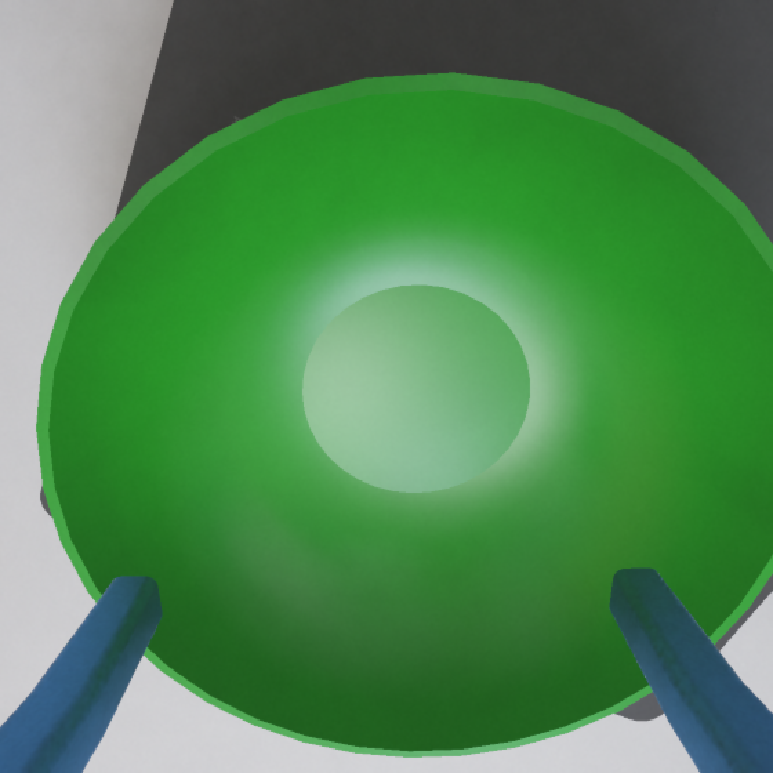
Query: up or down in the picture so the gripper points at the surface at (95, 113)
Result: It's up.
Query: Does the bowl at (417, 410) lie closer than 7 cm to the tips of the claw?
Result: no
Query: tool tip to the surface at (700, 394), distance please
Give it in cm.
Result: 12 cm, roughly.
Query: To reach the surface at (296, 348), how far do I go left or right, up or down, forward or back? Give it in cm.
Result: Travel 3 cm left, 2 cm up and 10 cm forward.
Query: Test item: indicate whether the surface at (95, 113) is located left or right of the gripper.
Result: Left!
Query: What distance along the pointing axis separates the jaws from the surface at (95, 113)? Give it in cm.
Result: The surface at (95, 113) is 10 cm ahead.
